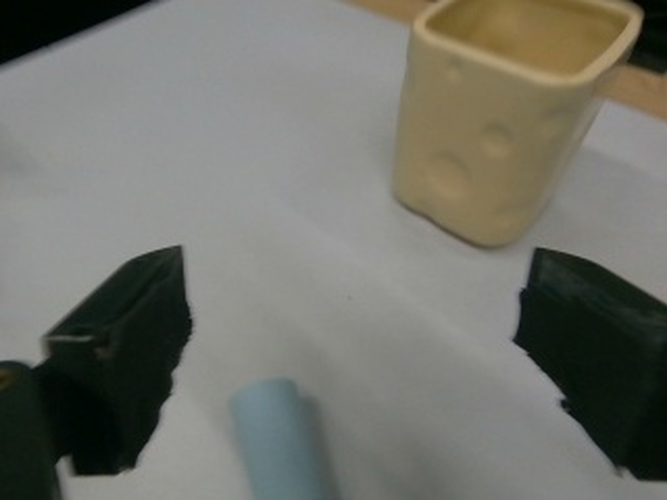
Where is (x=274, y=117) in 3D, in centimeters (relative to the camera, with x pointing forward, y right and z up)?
(34.9, -4.6, 10.3)

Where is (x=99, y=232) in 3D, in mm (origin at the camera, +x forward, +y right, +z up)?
(277, -148, 11)

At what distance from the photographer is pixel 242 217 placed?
284 millimetres

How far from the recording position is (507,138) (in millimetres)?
205

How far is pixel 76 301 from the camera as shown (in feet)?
0.808

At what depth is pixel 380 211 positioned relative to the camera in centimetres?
28.8

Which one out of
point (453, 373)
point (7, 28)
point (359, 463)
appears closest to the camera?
point (359, 463)

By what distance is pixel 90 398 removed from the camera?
0.062 metres

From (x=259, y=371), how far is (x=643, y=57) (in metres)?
1.906

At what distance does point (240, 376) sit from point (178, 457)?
4.5 cm

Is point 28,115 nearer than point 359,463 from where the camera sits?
No

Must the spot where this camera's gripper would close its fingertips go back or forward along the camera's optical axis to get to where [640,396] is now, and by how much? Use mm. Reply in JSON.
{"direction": "back", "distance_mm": 45}

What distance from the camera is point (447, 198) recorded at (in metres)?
0.253

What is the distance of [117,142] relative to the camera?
0.332 metres

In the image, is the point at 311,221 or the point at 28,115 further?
the point at 28,115

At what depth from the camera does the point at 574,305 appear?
0.079m

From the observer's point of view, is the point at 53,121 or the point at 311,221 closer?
the point at 311,221

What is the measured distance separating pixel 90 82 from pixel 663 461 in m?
0.446

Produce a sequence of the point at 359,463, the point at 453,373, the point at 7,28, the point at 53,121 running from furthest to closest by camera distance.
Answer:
1. the point at 7,28
2. the point at 53,121
3. the point at 453,373
4. the point at 359,463

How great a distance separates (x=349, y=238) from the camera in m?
0.274

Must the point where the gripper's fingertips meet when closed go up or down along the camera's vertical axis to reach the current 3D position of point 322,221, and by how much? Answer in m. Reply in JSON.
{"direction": "up", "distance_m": 0.024}

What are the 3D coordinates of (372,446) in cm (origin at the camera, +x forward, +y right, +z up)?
(20.1, 1.7, -8.7)

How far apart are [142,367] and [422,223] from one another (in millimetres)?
231

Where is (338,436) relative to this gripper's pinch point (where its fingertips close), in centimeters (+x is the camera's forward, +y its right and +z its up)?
(9.1, 0.0, -7.7)

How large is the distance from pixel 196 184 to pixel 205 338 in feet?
0.388

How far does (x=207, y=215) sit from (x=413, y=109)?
14.2cm

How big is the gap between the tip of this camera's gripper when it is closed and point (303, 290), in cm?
14.1
